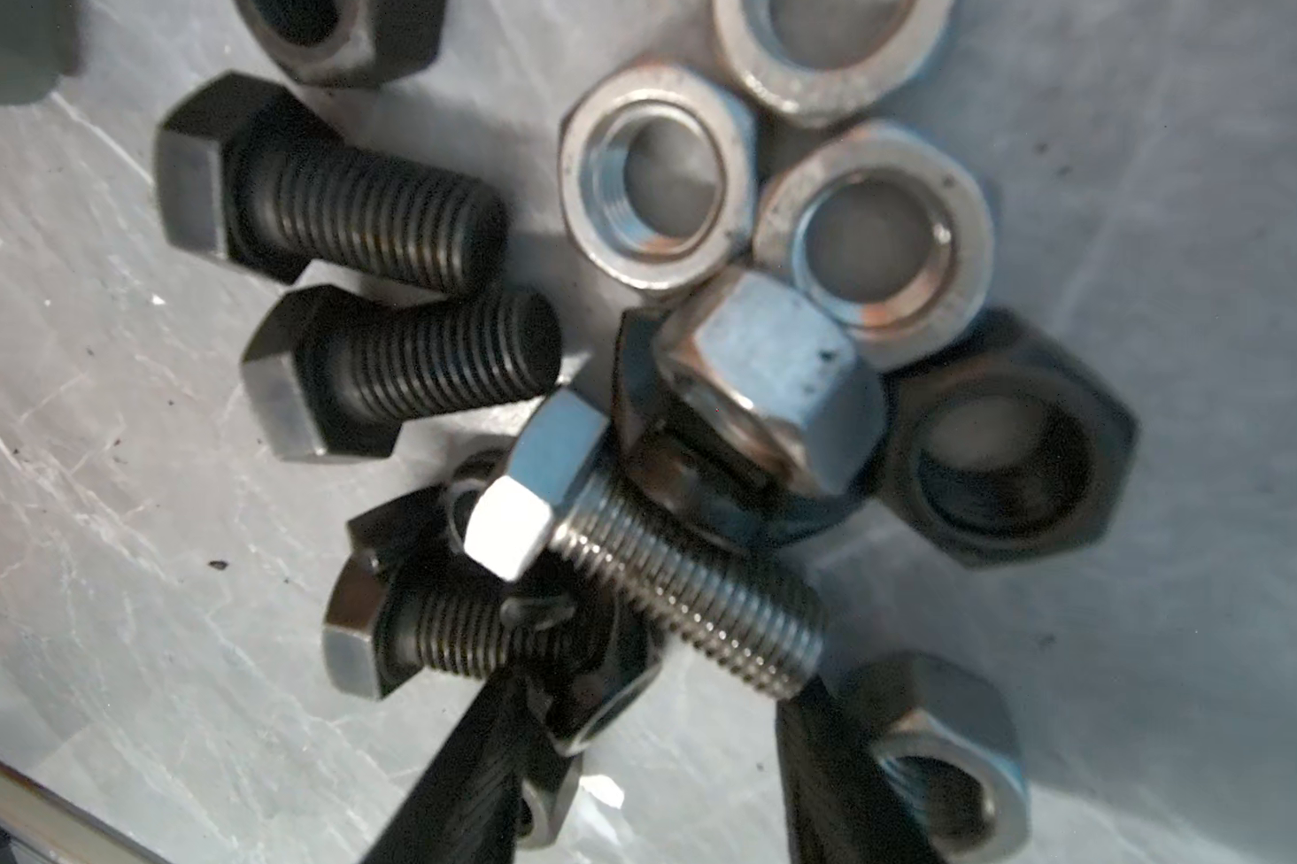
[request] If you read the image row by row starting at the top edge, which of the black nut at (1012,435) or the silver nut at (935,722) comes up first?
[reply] The black nut
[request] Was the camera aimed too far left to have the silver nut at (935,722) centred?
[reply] Yes
